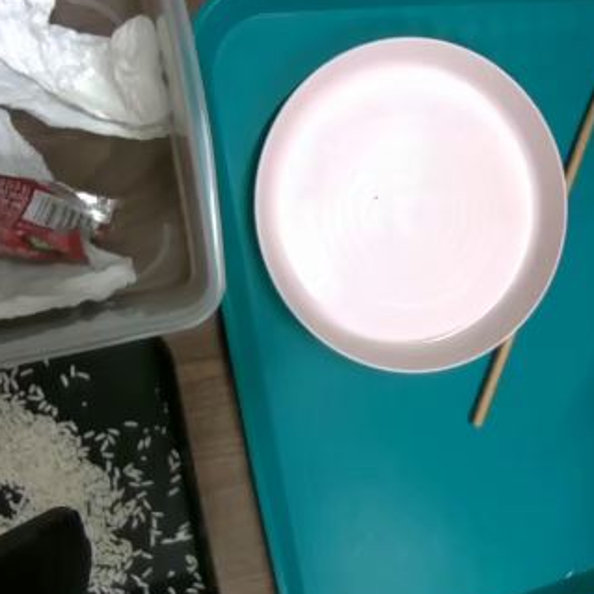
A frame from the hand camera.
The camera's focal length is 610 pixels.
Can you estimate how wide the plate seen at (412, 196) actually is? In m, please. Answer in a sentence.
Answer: The width of the plate seen at (412, 196) is 0.187 metres.
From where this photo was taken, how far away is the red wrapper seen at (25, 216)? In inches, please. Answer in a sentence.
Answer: Looking through the camera, the red wrapper seen at (25, 216) is about 11.0 inches away.
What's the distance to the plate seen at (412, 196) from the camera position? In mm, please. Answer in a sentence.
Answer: The camera sees the plate seen at (412, 196) at a depth of 357 millimetres.
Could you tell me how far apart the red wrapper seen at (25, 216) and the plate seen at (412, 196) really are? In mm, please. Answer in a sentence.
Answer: The straight-line distance between the red wrapper seen at (25, 216) and the plate seen at (412, 196) is 202 millimetres.
